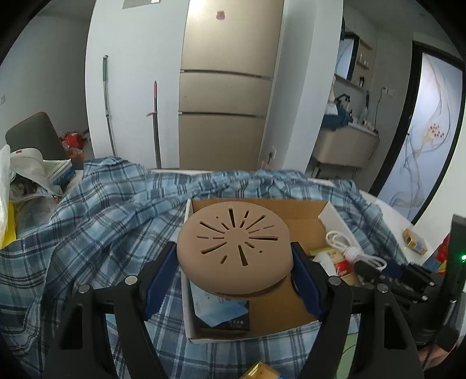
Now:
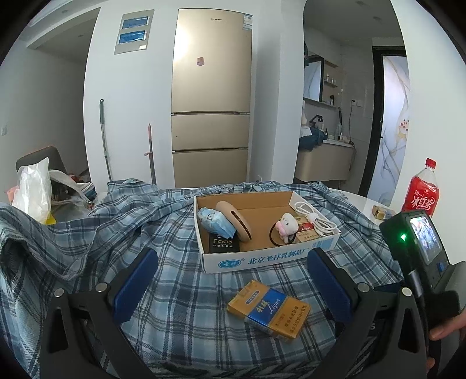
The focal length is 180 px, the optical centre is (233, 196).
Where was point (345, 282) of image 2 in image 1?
on the gripper
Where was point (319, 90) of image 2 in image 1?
[349, 68]
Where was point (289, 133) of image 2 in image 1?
[313, 108]
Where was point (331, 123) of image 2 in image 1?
[357, 104]
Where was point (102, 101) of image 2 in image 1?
[106, 57]
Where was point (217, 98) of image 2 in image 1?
[236, 57]
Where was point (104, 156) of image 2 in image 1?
[105, 115]
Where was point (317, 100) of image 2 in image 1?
[344, 77]
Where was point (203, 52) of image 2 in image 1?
[225, 6]
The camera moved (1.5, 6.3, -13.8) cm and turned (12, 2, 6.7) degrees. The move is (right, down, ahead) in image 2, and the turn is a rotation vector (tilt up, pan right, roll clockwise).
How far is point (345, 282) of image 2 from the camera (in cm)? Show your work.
Same point in image 1: it moves with the camera, so can't triangulate
Estimated depth: about 6.5 cm
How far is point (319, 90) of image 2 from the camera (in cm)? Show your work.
Same point in image 1: (349, 68)
Lens distortion: too large to triangulate
Estimated depth: about 167.0 cm
